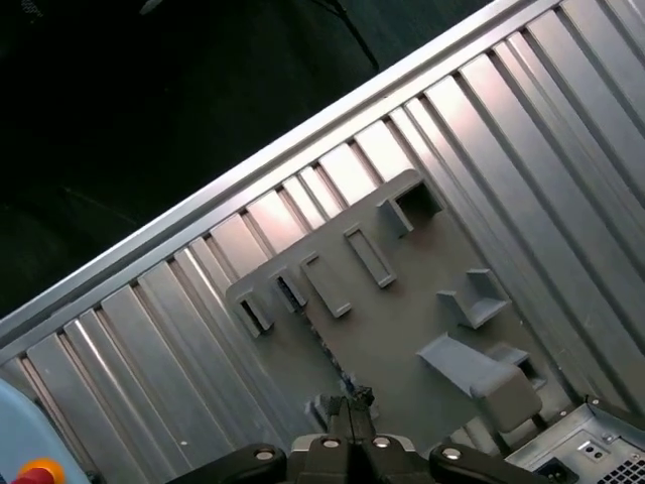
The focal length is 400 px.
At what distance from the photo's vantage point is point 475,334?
35.6 cm

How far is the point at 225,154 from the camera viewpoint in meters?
1.20

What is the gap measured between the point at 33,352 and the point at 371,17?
1.27 metres

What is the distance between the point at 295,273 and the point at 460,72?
0.24 meters

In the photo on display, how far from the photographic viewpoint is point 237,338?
1.175 ft

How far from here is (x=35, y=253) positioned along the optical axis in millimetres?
1182

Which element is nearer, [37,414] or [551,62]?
[37,414]

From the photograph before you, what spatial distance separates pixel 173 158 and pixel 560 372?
113.2 cm

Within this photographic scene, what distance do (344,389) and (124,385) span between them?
0.20 meters

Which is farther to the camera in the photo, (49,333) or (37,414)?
(49,333)

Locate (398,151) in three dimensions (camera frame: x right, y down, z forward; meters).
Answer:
(0.072, -0.089, 0.371)

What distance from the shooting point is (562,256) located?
1.201ft

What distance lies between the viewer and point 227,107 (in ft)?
3.97

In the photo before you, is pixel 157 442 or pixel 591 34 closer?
pixel 157 442

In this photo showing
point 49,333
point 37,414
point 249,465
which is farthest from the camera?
point 49,333

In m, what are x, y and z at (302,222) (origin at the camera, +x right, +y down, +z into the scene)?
(-0.017, -0.023, 0.369)

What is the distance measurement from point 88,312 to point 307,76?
1.05 m

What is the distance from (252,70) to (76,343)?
1.07 meters

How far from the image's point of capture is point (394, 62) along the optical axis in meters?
1.23

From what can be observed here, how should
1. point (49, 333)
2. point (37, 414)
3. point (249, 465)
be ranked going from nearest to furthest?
point (249, 465), point (37, 414), point (49, 333)

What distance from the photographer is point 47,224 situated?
118.6cm

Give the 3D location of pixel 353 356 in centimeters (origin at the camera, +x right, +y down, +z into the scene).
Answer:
(2.8, 9.6, 35.3)

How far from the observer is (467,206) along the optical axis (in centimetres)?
36.8
